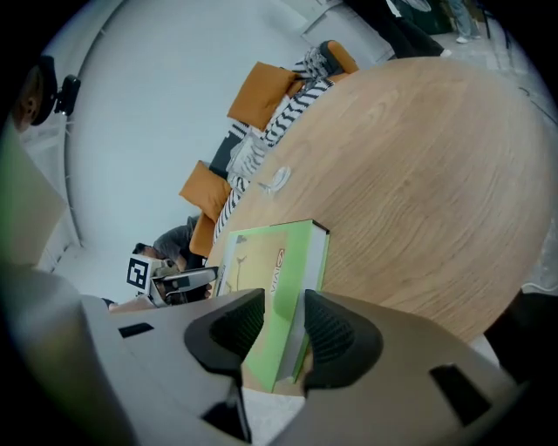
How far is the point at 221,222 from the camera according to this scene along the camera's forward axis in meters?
0.971

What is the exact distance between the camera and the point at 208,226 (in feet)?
3.761

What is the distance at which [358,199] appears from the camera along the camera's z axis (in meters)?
0.114

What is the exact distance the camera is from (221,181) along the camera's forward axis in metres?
1.065

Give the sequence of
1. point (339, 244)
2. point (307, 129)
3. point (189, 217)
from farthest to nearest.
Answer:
point (189, 217) → point (307, 129) → point (339, 244)

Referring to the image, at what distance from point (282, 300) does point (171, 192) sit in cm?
169.7

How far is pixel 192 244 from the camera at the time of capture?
3.134 ft

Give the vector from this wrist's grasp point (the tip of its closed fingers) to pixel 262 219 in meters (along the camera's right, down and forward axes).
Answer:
(-0.032, -0.063, 0.156)

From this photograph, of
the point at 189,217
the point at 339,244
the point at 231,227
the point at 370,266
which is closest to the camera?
the point at 370,266

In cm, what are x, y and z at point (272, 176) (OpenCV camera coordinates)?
(-2.0, -9.9, 26.1)

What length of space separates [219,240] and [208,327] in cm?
51.3

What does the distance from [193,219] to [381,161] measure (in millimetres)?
1657

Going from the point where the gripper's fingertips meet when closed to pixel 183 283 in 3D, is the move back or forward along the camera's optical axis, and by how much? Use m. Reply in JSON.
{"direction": "forward", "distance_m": 0.110}

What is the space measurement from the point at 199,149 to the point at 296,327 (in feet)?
4.907

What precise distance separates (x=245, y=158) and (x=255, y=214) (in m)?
0.140

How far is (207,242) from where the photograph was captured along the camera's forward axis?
1.040 meters

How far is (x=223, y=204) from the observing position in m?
1.118

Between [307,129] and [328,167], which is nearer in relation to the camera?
[328,167]

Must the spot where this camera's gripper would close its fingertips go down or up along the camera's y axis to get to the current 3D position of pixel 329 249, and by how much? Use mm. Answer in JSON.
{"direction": "up", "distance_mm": 29}

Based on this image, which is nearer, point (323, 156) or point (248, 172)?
point (323, 156)

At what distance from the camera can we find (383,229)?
88 millimetres

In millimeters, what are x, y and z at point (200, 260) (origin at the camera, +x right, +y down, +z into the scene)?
(-827, 355, 1188)

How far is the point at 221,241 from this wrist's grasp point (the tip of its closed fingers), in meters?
0.450

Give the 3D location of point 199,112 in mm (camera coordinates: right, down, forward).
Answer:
(-737, -998, 850)

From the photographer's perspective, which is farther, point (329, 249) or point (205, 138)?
point (205, 138)

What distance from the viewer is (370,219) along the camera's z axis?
0.325 feet

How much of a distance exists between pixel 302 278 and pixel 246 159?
19.0cm
